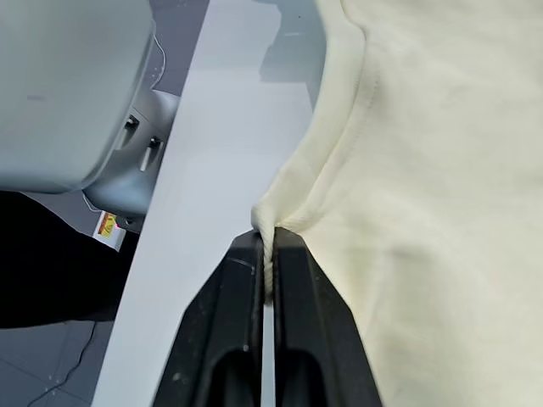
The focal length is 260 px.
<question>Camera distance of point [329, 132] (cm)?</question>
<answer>11.6 cm</answer>
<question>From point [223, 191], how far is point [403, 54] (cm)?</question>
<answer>11.5 cm</answer>
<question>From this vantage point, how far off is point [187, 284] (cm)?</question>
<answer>13.6 cm</answer>
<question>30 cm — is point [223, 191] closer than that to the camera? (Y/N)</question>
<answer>Y</answer>
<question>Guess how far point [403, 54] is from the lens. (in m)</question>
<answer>0.128 m</answer>
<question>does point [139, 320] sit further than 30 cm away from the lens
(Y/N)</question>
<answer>N</answer>
